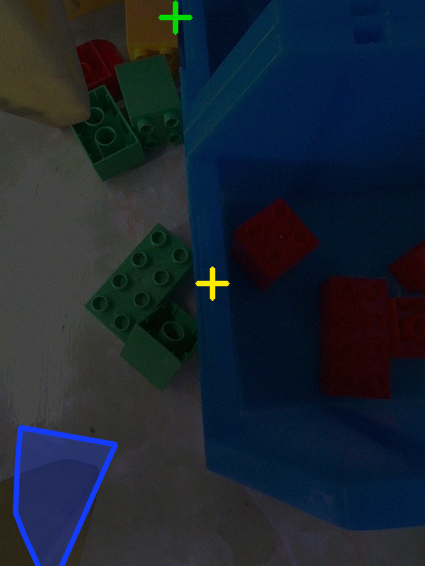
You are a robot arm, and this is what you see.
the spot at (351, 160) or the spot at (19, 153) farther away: The spot at (19, 153).
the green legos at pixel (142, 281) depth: 19.0cm.
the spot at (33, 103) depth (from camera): 8.4cm.
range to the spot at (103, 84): 21.5cm.
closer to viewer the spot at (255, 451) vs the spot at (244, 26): The spot at (255, 451).
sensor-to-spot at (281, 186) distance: 20.0cm.
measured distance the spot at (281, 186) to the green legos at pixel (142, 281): 9.7cm.
